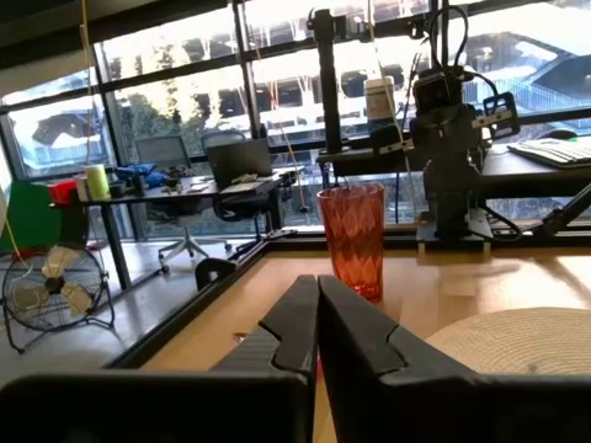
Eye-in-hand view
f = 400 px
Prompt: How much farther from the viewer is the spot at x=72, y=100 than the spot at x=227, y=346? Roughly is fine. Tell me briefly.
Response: Something like 3.33 m.

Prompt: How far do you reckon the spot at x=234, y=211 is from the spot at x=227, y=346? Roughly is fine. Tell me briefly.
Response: It comes to 2.27 m.

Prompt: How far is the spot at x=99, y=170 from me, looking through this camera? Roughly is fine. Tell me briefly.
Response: I'd say 2.51 m.

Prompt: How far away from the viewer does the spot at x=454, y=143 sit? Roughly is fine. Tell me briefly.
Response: 0.55 m or so.

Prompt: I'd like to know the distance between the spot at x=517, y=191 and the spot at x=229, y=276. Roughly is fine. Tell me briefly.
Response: Close to 0.67 m.

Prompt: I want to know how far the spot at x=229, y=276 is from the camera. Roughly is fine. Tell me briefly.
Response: Close to 0.69 m.

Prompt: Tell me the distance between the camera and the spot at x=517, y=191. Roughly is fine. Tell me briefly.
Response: I'd say 0.91 m.

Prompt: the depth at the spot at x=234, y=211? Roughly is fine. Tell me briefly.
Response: Depth: 2.73 m.

